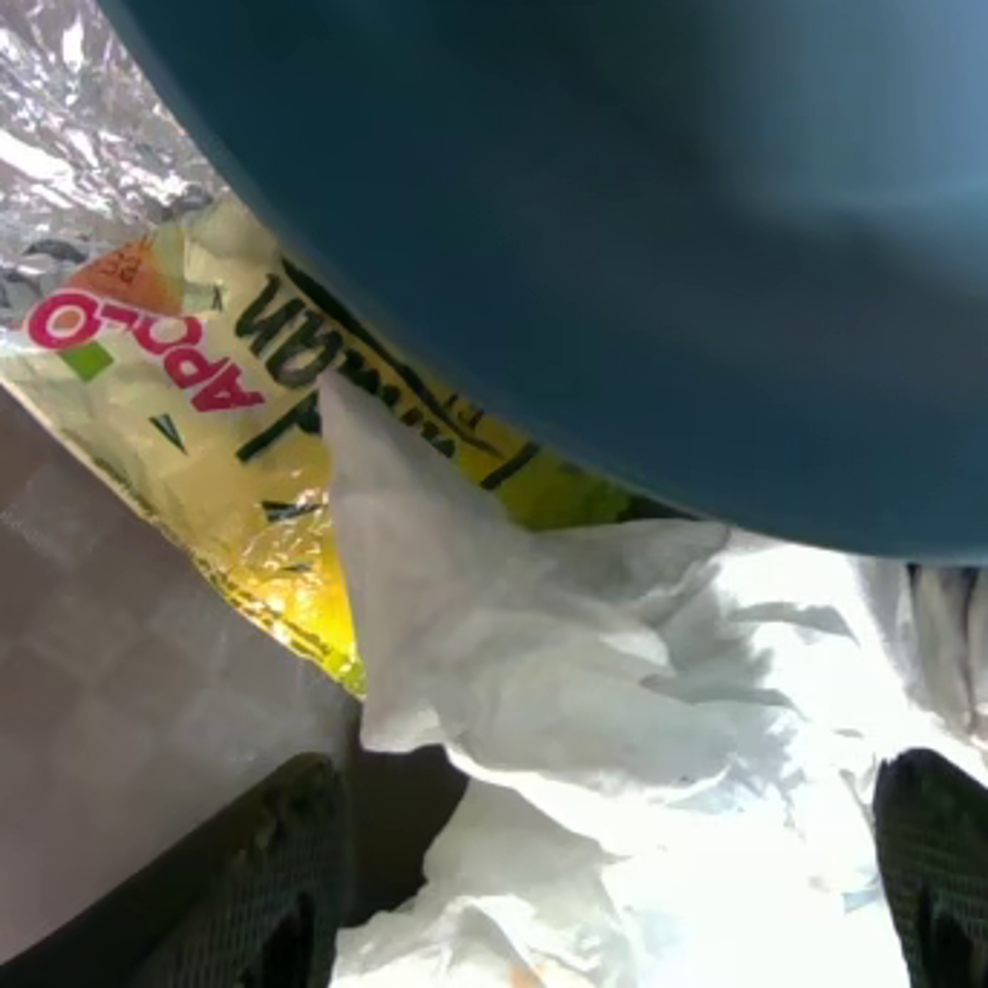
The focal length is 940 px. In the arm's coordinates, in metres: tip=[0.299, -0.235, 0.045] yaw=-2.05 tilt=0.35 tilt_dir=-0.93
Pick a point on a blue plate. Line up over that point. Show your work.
Blue plate: pixel (966, 254)
Going straight down, the gripper lands at: (584, 761)
Error right in the picture ≈ 0.063 m
Error up in the picture ≈ 0.060 m
Picture right, in the arm's axes = (cos(yaw), sin(yaw)) = (cos(-2.05), sin(-2.05)) = (-0.461, -0.887)
Picture up, in the arm's axes = (-sin(yaw), cos(yaw)) = (0.887, -0.461)
Move = error right * picture right + error up * picture up = 0.063 * (-0.461, -0.887) + 0.060 * (0.887, -0.461) = (0.024, -0.084) m
Goal = tip + move = (0.299, -0.235) + (0.024, -0.084) = (0.323, -0.319) m
Length of the move = sqrt(0.024^2 + (-0.084)^2) = 0.087 m
Lined up before moving (within 0.02 m)? 0.087 >= 0.02, so no
